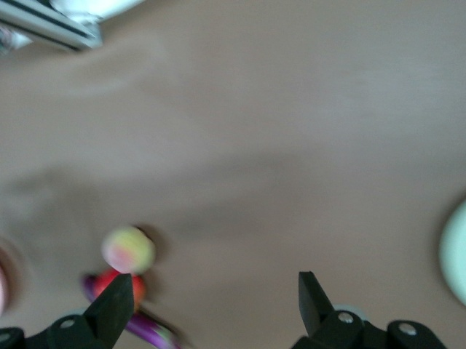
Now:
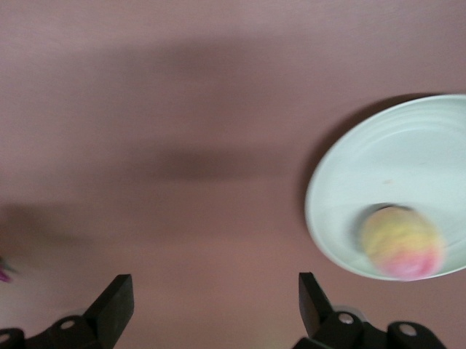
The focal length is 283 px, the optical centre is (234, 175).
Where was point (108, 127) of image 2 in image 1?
[284, 223]
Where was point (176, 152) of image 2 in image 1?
[334, 236]
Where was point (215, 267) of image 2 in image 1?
hidden
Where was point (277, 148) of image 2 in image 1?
[413, 226]
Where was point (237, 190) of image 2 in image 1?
[383, 262]
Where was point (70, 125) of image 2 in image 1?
[255, 224]
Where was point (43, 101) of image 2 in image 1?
[239, 209]
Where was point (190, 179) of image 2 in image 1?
[345, 257]
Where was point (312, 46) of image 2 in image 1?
[428, 156]
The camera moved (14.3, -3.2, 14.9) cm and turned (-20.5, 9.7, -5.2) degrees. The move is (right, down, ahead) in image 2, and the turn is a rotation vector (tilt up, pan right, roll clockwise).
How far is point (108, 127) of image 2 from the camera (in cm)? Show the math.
In image 1: (284, 223)
Lens distortion: small
Corrected for the turn = (284, 223) rotated by (20.5, -9.7, 5.2) degrees = (235, 123)
Shift in x = 235 − 108 = 127 px
Pixels from centre = 235 − 234 = 1 px
Depth = (focal length × move right − pixels from centre × move ahead) ÷ shift = (283 × 14.3 − 1 × 14.9) ÷ 127 = (4046.9 − 14.9) ÷ 127 = 4032 ÷ 127 = 31.7 cm
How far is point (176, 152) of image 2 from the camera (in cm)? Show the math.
In image 1: (334, 236)
Lens distortion: small
Corrected for the turn = (334, 236) rotated by (20.5, -9.7, 5.2) degrees = (280, 139)
Shift in x = 280 − 176 = 104 px
Pixels from centre = 280 − 234 = 46 px
Depth = (focal length × move right − pixels from centre × move ahead) ÷ shift = (283 × 14.3 − 46 × 14.9) ÷ 104 = (4046.9 − 685.4) ÷ 104 = 3361.5 ÷ 104 = 32.3 cm
